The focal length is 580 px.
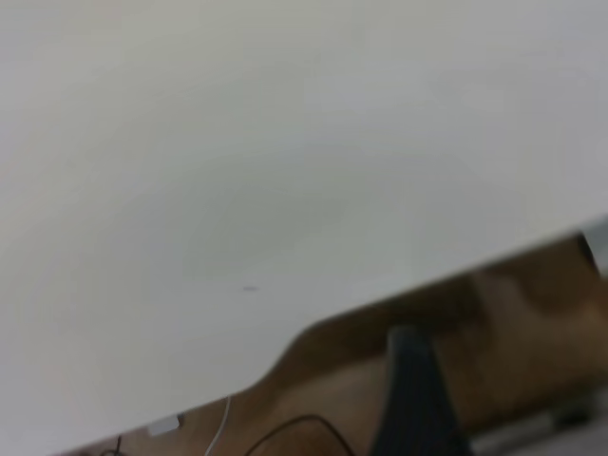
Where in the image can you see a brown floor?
(531, 313)

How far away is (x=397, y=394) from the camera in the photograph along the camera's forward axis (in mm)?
98

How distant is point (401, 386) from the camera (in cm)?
10.0

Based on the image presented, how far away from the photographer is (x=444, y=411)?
0.093 m

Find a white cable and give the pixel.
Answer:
(225, 415)
